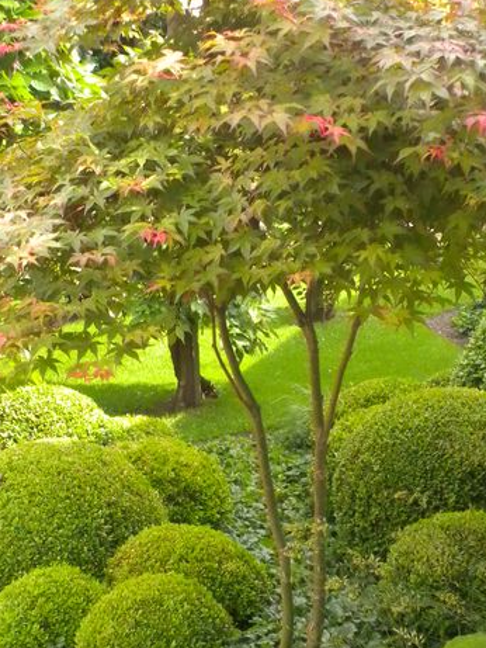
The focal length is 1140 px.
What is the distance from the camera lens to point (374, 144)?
9.83 ft

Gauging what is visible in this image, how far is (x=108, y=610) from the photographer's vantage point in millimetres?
4104

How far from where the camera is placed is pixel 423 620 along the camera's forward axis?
4.32 m

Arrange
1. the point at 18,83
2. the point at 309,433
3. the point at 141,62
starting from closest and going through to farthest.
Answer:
1. the point at 141,62
2. the point at 18,83
3. the point at 309,433

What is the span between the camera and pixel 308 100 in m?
2.94

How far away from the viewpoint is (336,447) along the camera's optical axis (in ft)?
19.4

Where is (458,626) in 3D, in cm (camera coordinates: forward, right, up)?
(429, 82, -114)

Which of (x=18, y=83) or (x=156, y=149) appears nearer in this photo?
(x=156, y=149)

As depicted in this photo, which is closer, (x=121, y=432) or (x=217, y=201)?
(x=217, y=201)

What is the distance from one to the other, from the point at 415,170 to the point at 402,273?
1.32 ft

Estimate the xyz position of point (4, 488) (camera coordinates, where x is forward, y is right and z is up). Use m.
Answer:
(4.81, -1.03, -0.71)

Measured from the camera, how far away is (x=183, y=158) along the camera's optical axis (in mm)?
3163

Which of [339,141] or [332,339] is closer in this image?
[339,141]

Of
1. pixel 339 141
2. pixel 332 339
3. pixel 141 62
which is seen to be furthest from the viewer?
pixel 332 339

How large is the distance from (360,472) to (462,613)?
1.14 meters

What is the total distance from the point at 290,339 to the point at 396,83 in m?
7.45

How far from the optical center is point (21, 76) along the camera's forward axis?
5931mm

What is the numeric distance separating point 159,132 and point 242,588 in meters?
2.00

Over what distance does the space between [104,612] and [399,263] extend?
74.1 inches

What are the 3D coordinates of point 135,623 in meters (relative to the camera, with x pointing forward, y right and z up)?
(4.04, -0.39, -1.08)

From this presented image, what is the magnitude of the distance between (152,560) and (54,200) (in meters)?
1.83

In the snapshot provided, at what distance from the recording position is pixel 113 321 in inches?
128

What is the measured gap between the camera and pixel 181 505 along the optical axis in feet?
17.8
